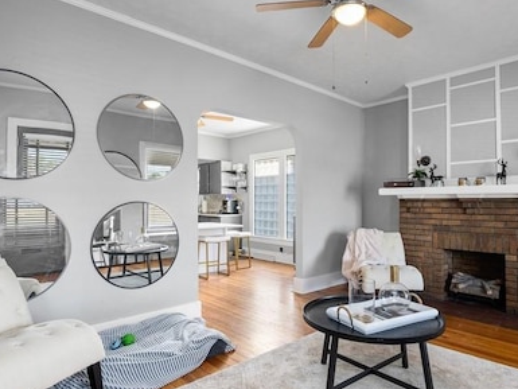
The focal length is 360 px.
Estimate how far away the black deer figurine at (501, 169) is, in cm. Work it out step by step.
Endpoints: (501, 158), (501, 184)
Real size: about 28.2 cm
Apparent size = 184 - 158 = 26 px
Depth = focal length * real size / apparent size = 360 * 28.2 / 26 = 390.5 cm
